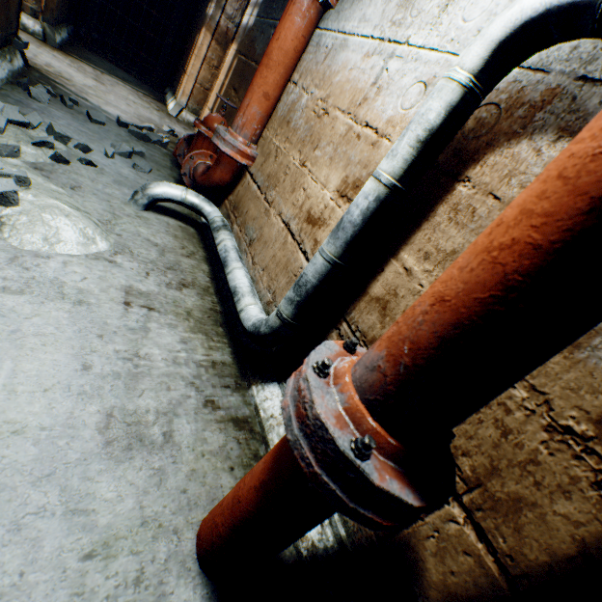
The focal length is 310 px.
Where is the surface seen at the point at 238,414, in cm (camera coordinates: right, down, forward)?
(-28, 52, 140)

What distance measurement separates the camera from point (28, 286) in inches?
50.5

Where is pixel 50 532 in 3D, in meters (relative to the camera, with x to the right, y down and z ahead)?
(-0.65, 0.60, 0.79)

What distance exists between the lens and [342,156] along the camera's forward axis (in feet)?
5.01

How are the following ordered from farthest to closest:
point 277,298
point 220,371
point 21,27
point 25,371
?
point 21,27, point 277,298, point 220,371, point 25,371

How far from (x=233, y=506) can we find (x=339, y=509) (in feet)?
1.42

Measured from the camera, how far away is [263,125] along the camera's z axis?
224 centimetres

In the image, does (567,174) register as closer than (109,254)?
Yes

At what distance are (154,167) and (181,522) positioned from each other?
10.1ft

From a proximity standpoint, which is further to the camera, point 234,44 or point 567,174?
point 234,44

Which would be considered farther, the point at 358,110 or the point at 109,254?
the point at 109,254

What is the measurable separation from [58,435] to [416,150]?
144 centimetres

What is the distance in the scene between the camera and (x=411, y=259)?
3.60ft

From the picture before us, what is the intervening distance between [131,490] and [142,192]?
1949 millimetres

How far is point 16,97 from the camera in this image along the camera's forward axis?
8.16 feet

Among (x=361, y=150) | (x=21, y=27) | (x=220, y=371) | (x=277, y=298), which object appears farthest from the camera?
(x=21, y=27)

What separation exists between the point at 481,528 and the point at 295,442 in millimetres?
586

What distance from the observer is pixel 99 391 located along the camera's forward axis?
1126 mm

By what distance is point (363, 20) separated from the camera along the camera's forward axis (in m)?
1.64

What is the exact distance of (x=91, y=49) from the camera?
5.22m

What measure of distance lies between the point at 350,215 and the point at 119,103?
438 centimetres

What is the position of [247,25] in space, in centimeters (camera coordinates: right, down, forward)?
(-55, -281, 318)

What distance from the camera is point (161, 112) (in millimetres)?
4908
